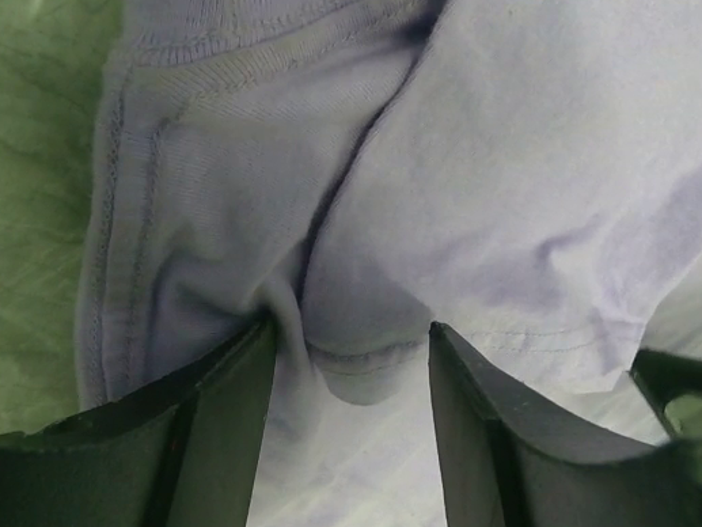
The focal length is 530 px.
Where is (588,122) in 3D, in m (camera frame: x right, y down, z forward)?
(0.070, -0.041, 0.153)

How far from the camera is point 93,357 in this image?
0.13 m

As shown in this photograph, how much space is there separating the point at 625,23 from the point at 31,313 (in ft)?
0.52

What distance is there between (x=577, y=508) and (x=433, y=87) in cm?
9.5

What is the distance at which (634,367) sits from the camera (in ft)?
0.82

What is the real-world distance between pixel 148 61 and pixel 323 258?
0.06 meters

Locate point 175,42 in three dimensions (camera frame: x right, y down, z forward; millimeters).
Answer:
(-31, -40, 96)

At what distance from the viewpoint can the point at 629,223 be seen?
195mm

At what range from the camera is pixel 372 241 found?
0.14m

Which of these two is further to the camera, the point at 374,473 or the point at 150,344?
the point at 374,473

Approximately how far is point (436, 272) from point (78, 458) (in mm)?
126

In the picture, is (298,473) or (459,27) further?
(298,473)

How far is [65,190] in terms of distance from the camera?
4.18 inches

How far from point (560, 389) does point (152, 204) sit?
17.4 centimetres

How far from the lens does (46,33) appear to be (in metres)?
0.09

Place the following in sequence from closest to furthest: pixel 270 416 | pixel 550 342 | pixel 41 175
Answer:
pixel 41 175, pixel 270 416, pixel 550 342

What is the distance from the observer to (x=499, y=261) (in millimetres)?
175

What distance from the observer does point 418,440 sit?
9.18 inches

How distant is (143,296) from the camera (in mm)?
126

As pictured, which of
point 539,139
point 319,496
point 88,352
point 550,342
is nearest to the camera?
point 88,352

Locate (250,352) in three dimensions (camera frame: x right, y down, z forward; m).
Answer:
(-0.023, 0.020, 0.123)

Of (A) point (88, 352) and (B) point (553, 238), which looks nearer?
(A) point (88, 352)
